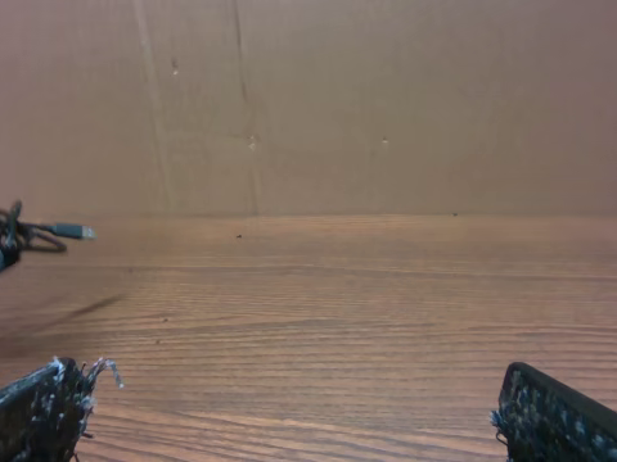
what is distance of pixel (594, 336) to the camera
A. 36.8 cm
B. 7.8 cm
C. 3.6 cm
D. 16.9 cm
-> A. 36.8 cm
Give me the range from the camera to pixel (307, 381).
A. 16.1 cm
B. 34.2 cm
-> B. 34.2 cm
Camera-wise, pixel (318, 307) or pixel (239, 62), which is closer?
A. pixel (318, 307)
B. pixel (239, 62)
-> A. pixel (318, 307)
